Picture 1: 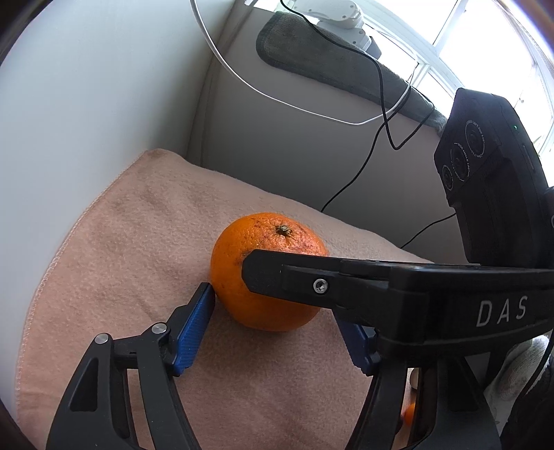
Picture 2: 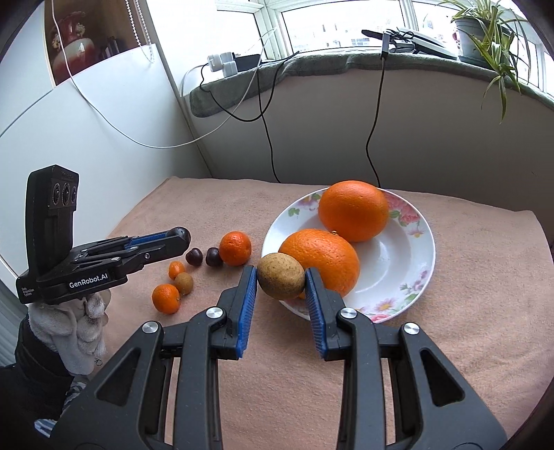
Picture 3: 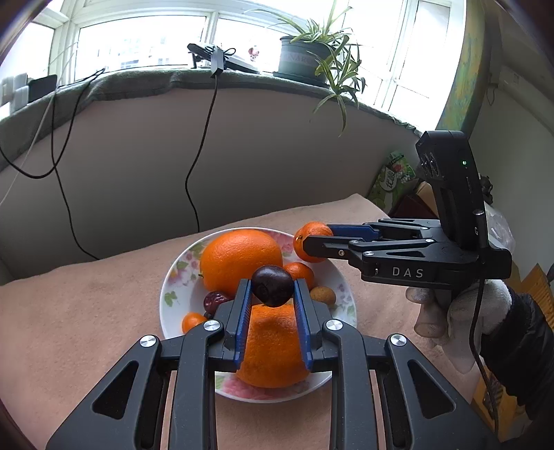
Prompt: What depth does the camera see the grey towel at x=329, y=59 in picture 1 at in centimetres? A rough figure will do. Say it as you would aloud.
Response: Twenty-one centimetres.

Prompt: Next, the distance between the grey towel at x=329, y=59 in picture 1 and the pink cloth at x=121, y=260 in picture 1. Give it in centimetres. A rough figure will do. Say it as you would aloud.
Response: Thirty-two centimetres.

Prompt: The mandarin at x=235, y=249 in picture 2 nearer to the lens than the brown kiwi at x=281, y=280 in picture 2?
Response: No.

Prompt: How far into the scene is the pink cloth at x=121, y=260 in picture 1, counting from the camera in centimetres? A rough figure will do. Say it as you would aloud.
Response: Eleven centimetres.

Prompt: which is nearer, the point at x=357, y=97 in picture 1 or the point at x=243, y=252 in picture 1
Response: The point at x=243, y=252 in picture 1.

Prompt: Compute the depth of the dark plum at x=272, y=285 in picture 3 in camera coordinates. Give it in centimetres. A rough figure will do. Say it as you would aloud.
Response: Eleven centimetres.

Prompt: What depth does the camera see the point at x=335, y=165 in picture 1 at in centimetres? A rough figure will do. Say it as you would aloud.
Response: Thirty-three centimetres.

